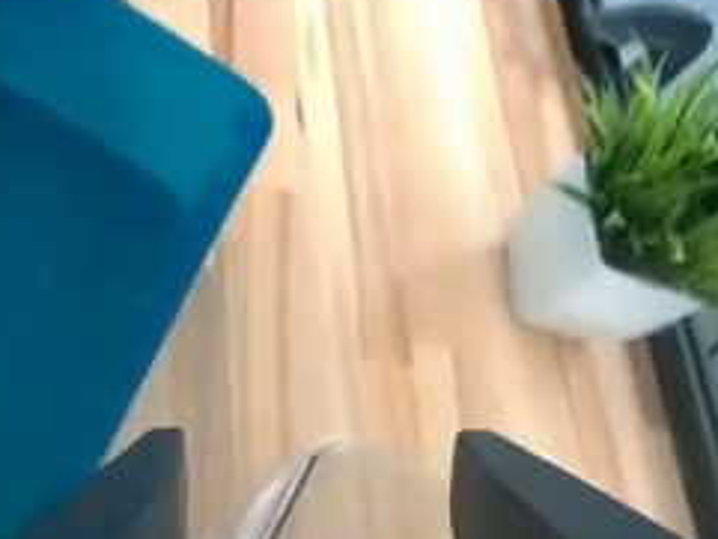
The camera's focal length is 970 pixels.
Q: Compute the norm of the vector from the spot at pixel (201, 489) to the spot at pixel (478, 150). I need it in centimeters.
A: ~26.8 cm.
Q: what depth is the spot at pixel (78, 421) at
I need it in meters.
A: ~0.348 m.
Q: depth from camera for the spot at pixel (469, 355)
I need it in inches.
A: ~18.5 in.
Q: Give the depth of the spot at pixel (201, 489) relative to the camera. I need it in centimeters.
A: ~36.2 cm.
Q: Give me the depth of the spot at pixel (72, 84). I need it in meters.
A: ~0.395 m.
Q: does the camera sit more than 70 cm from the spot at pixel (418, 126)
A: No.
